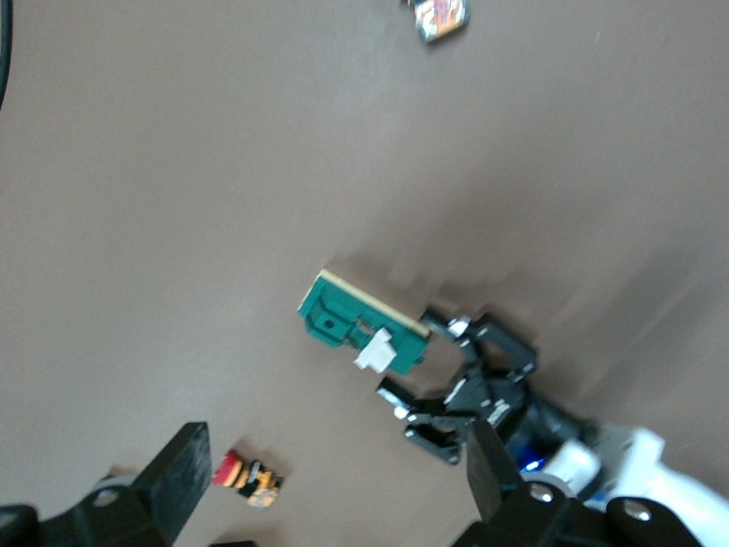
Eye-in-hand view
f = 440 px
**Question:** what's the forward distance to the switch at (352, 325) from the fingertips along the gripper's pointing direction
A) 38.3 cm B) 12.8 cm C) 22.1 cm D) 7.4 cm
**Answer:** C

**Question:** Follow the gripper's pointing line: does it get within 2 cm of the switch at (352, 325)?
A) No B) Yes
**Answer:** B

